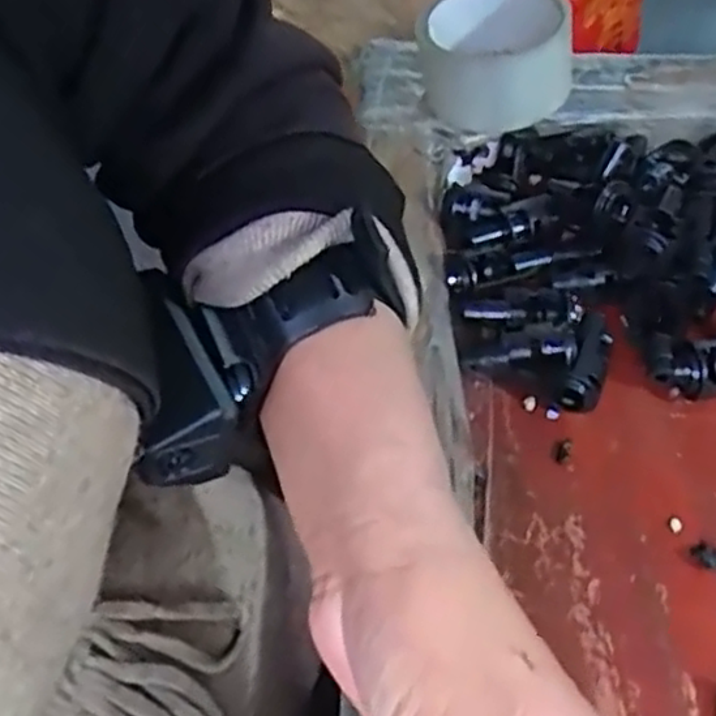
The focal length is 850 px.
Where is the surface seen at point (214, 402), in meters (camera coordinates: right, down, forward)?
(-0.041, 0.012, 0.249)

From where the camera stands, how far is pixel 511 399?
398 millimetres

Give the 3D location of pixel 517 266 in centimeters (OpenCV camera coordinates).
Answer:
(8.1, -4.6, 42.5)

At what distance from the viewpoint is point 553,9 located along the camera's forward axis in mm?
490

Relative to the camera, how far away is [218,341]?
0.266 metres

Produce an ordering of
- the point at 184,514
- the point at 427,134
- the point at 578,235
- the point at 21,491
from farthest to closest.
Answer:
the point at 427,134, the point at 578,235, the point at 184,514, the point at 21,491

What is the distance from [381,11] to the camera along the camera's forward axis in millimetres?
729

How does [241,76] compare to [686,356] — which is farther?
[686,356]

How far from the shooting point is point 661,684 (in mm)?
319

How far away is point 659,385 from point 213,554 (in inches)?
8.59

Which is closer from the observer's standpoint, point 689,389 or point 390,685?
point 390,685

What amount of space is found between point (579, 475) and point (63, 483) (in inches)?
9.57

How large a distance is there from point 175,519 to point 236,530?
0.140 ft

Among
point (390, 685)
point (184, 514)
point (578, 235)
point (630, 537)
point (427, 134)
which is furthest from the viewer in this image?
point (427, 134)

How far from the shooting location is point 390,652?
200 mm

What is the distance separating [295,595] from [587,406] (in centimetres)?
15.4

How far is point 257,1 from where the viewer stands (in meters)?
0.285

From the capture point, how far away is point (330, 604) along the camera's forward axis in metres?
0.230

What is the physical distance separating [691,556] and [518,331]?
4.69 inches

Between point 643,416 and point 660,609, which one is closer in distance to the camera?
point 660,609

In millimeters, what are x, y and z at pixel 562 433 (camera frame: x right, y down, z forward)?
(94, 35, 389)

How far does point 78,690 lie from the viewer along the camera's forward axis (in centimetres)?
25.9

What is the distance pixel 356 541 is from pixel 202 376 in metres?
0.070
